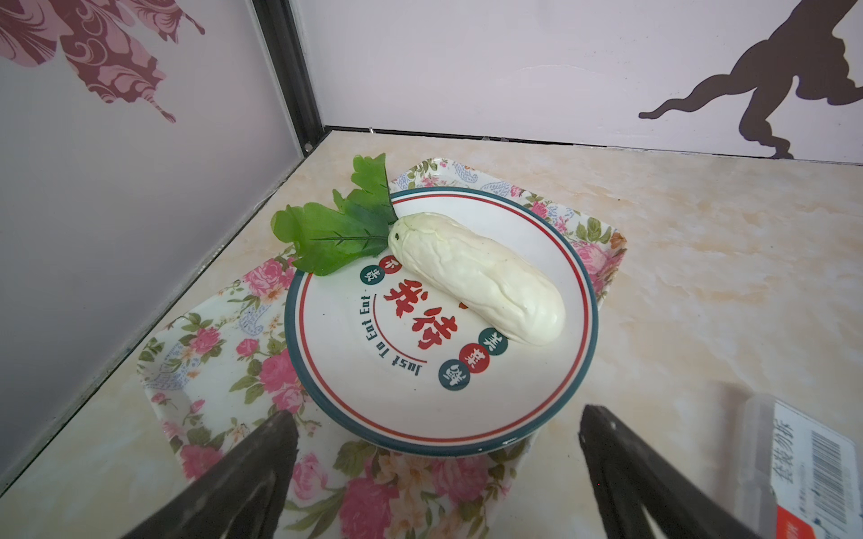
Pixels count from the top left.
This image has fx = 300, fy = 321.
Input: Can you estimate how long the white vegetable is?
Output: 12.0 centimeters
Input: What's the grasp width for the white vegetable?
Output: 3.9 centimeters
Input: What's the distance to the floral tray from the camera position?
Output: 18.5 centimeters
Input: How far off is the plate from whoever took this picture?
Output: 17.9 centimeters
